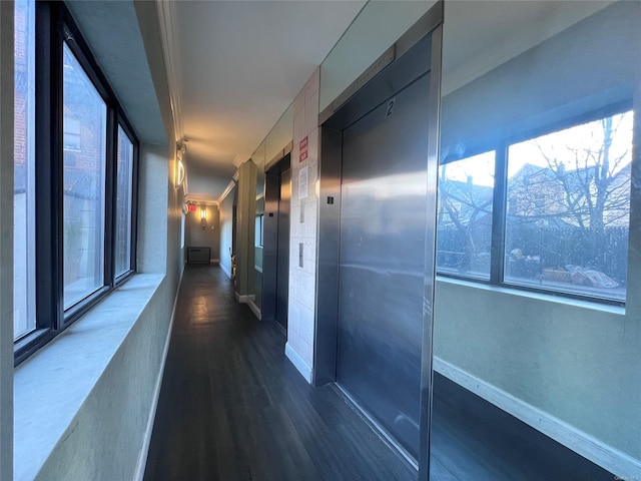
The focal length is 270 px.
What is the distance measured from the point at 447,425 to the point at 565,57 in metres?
2.05

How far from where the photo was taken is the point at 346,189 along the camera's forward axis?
90.0 inches

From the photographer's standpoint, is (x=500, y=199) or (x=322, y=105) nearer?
(x=500, y=199)

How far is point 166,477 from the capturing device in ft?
4.78

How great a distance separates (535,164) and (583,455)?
1.48 m

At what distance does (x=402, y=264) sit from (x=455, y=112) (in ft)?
3.04

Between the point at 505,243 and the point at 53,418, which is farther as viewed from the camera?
the point at 505,243

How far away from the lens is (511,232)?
4.96 feet

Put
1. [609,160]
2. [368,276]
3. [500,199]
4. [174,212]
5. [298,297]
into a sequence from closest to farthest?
[609,160] < [500,199] < [368,276] < [298,297] < [174,212]

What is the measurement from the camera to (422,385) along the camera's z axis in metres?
1.34

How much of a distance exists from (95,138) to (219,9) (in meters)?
1.19

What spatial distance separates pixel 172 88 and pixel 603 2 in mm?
3066

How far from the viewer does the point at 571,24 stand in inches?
47.0

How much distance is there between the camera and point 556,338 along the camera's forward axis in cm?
147

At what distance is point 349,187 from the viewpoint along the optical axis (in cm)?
224

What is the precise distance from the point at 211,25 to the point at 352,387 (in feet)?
9.78

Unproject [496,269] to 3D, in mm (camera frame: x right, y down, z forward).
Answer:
(1145, 186, 1728)

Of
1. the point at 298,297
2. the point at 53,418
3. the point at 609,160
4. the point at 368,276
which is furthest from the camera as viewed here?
the point at 298,297

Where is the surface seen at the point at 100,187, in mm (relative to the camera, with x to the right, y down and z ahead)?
(-1289, -308, 1555)

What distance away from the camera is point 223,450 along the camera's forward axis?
1640 millimetres

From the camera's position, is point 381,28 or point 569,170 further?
point 381,28

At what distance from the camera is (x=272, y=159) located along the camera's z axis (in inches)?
145

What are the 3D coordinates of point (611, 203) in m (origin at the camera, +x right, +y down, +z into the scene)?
(1.16, -0.15, 1.06)
